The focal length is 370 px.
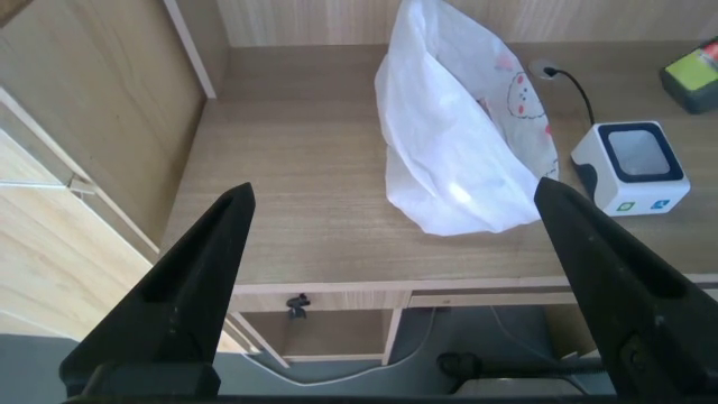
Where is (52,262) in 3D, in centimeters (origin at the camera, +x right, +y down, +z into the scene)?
(-41.7, 7.1, 52.4)

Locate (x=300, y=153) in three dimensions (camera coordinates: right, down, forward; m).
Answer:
(-0.073, -0.078, 0.519)

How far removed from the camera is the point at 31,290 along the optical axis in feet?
2.086

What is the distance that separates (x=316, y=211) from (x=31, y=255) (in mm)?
393

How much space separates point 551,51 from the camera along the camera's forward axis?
64.7cm

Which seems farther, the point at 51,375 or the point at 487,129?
the point at 51,375

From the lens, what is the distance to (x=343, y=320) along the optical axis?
0.956 m

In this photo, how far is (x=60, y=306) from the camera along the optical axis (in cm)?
71.4

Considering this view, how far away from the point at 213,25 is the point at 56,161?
336 millimetres

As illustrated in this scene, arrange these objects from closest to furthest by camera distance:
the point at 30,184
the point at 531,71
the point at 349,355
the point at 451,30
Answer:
the point at 30,184 < the point at 451,30 < the point at 531,71 < the point at 349,355

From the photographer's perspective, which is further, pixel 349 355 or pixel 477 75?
pixel 349 355

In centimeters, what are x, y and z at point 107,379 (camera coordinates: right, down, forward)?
(-4.3, 2.9, 6.6)

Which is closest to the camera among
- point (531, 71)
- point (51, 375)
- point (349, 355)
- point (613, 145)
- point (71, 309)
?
point (613, 145)

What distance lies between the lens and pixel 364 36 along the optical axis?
2.105 feet

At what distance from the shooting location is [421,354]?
1.011 m

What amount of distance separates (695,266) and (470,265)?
0.851ft

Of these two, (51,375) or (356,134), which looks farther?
(51,375)

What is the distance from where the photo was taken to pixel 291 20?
616mm

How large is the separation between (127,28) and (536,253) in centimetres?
52.9

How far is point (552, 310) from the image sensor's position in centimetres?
104.6

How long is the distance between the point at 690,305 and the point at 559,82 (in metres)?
0.631

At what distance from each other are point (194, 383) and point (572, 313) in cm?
108.5

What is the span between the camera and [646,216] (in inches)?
18.22
